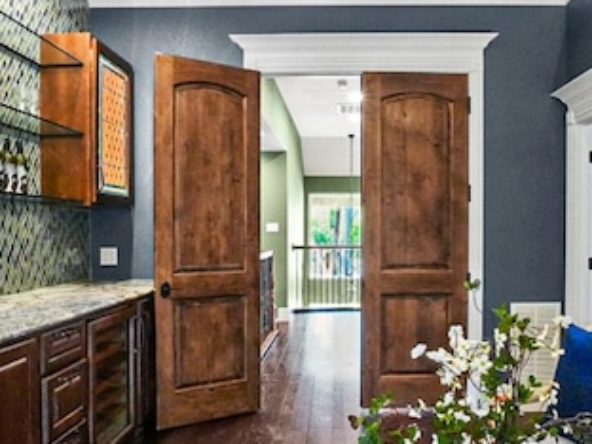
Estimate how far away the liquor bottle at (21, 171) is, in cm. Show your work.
Endpoints: (20, 140), (21, 194)
Physical size ≈ 30.0 cm
Size in the image = √((21 − 20)² + (194 − 140)²) = 54 px
Focal length ≈ 590 px
Distance from the camera = focal length × physical size / size in the image = 590 × 30.0 / 54 = 327.8 cm
